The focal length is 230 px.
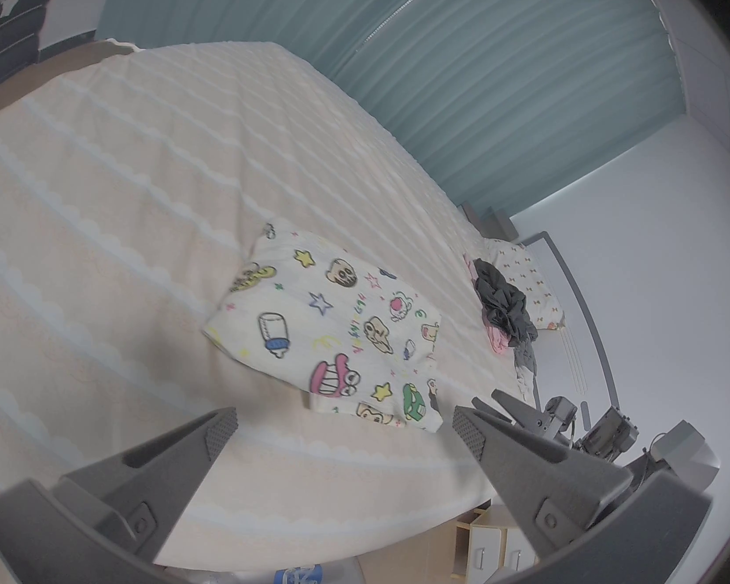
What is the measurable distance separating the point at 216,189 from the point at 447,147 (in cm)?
154.7

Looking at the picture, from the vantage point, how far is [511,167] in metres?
1.394

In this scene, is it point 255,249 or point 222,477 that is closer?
point 222,477

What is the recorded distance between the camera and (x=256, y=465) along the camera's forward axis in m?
0.146

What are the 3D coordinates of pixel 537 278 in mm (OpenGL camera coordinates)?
(1114, 92, -1287)

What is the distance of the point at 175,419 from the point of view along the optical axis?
12.0 centimetres

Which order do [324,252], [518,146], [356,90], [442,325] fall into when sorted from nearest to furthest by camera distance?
[324,252] → [442,325] → [356,90] → [518,146]

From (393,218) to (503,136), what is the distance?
1.350m

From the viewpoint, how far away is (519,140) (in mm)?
1203

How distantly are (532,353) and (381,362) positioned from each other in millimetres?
1198

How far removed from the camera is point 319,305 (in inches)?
8.36

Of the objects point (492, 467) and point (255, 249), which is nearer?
point (492, 467)

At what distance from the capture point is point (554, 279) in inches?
49.87

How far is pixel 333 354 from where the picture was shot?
0.195m

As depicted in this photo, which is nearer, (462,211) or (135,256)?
(135,256)

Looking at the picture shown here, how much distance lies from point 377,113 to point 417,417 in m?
1.511

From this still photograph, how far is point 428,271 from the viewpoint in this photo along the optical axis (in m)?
0.560

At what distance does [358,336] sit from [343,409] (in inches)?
3.07

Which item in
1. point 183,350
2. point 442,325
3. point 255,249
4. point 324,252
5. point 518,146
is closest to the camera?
point 183,350

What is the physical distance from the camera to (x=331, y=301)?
227mm

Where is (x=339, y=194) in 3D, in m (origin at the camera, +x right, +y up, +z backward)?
(-0.047, 0.188, -0.418)

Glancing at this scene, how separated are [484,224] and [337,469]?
2.092 m

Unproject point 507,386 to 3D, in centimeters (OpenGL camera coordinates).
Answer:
(52.0, -33.5, -71.8)
